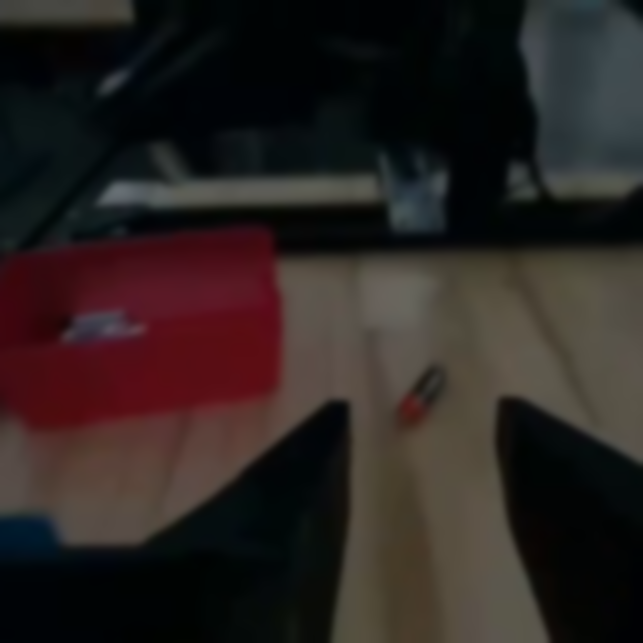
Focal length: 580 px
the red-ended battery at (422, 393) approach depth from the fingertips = 9.3 inches
